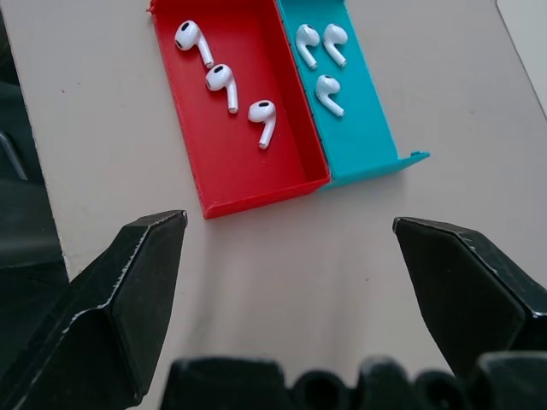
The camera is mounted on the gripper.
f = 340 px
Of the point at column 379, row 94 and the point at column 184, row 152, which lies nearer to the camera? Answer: the point at column 184, row 152
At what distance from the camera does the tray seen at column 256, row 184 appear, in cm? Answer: 21.0 centimetres
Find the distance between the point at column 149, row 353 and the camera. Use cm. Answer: 7.1 centimetres
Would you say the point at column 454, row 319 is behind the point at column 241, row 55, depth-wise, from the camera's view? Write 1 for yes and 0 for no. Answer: 0
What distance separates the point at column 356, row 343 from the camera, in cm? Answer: 20.2 centimetres
